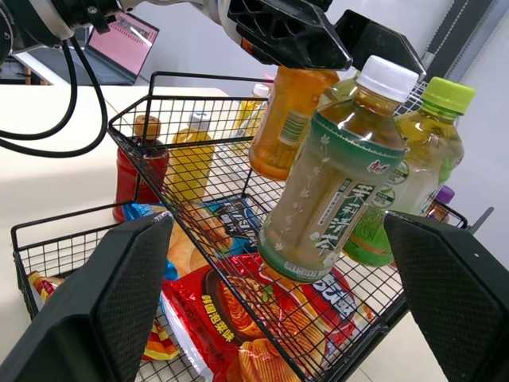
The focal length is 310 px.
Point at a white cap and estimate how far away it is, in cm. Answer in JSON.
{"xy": [382, 76], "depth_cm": 15.4}
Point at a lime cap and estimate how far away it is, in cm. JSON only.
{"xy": [451, 95], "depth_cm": 19.8}
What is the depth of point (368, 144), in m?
0.16
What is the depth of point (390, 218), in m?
0.10
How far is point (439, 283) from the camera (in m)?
0.07
